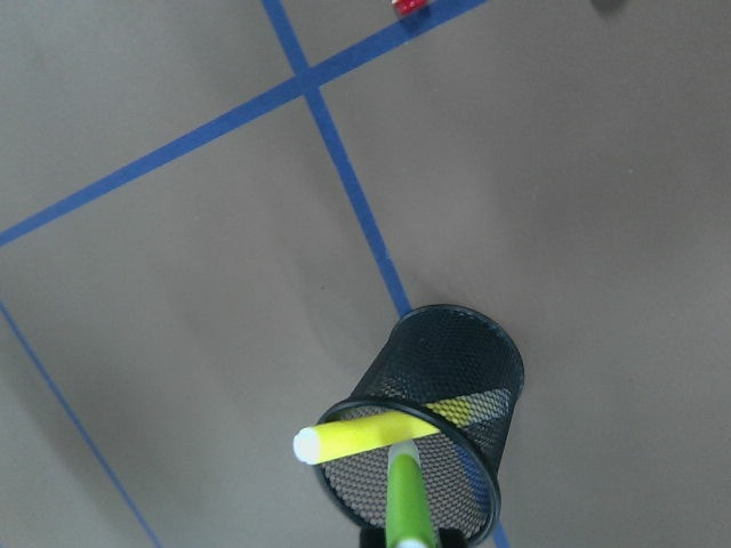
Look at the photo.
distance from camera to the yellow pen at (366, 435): 23 cm
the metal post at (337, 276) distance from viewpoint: No metal post in this image
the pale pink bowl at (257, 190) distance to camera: Pale pink bowl not visible
